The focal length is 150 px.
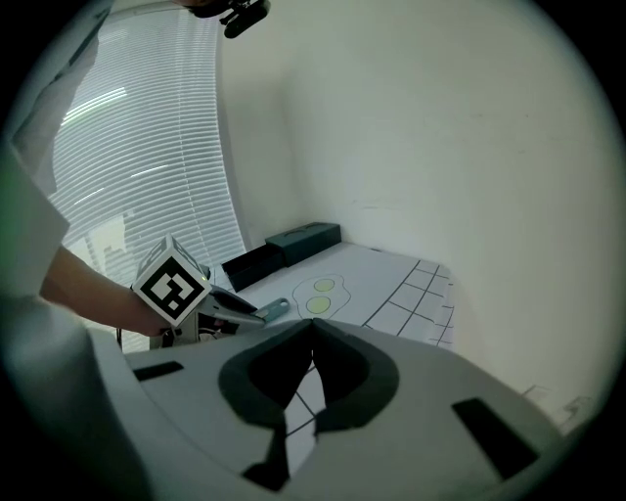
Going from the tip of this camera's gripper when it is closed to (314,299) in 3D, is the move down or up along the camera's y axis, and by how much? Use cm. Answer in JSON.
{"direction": "down", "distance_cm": 4.9}

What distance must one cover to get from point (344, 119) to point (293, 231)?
0.403 metres

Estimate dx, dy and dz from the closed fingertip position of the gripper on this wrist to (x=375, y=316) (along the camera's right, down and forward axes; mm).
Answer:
(107, 58, 113)

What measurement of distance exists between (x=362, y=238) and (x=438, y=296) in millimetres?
286

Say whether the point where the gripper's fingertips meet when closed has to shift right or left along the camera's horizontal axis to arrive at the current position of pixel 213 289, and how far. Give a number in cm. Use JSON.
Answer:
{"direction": "left", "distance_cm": 15.8}

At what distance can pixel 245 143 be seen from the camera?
479 mm

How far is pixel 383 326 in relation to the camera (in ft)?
0.648

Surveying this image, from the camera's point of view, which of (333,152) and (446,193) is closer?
(446,193)

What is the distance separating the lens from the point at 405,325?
0.188 meters

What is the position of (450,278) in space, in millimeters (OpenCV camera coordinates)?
(295, 64, 248)

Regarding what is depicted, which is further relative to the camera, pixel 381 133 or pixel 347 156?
pixel 347 156

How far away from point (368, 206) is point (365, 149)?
0.163 meters

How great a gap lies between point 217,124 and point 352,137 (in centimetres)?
51.0

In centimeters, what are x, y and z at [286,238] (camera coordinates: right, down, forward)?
(-9.0, -3.4, 47.4)

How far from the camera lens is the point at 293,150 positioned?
1.881 ft

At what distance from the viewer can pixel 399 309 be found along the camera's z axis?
0.218 meters

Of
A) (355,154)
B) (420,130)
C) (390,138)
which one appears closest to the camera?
(420,130)

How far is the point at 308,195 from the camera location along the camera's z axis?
1.981 feet

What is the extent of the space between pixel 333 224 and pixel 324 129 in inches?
13.18

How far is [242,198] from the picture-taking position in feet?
1.728

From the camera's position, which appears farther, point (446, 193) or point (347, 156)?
point (347, 156)

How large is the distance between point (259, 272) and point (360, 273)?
259 mm

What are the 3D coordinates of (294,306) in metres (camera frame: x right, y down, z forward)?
(-0.037, 0.114, 0.276)

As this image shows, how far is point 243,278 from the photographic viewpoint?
13.79 inches

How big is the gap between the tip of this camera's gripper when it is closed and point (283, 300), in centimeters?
18.9

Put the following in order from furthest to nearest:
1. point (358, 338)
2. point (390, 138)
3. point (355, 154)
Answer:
point (355, 154), point (390, 138), point (358, 338)

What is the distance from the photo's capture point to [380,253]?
40.2 centimetres
